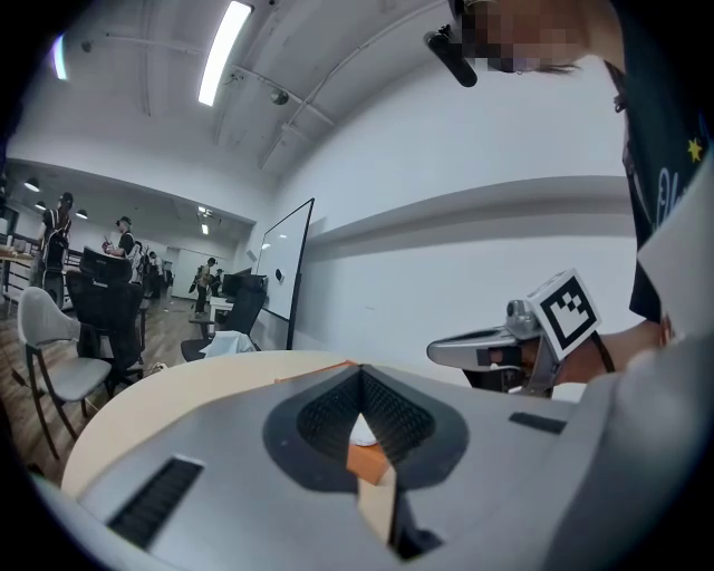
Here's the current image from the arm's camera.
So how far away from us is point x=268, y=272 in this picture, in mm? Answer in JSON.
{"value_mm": 1512}
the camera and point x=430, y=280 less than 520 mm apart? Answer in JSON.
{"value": false}
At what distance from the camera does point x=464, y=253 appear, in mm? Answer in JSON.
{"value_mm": 668}
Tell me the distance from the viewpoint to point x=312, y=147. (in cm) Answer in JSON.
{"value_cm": 187.2}
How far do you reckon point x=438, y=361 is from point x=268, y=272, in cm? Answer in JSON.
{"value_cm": 166.1}
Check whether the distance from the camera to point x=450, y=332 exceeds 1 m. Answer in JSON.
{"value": false}
